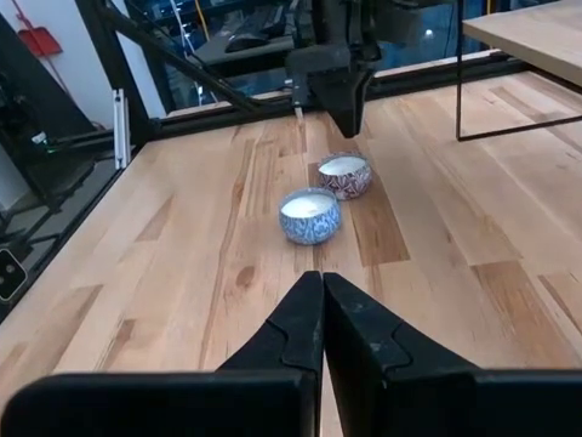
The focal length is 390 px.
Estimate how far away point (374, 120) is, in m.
0.642
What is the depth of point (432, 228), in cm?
38.3
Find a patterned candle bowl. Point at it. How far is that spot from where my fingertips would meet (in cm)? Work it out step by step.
Where the fingertips would meet: pixel (328, 286), depth ≈ 10.9 cm
Patterned candle bowl: pixel (311, 213), depth ≈ 39.2 cm
Forward = object depth - fingertip depth = 39.2 - 10.9 = 28.3 cm
Right of the fingertips ≈ 1.0 cm
Down from the fingertips ≈ -2.5 cm
Straight-line distance = √(forward² + right² + down²) = √(28.3² + 1.0² + (-2.5)²) = 28.4 cm
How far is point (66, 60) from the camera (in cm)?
330.2
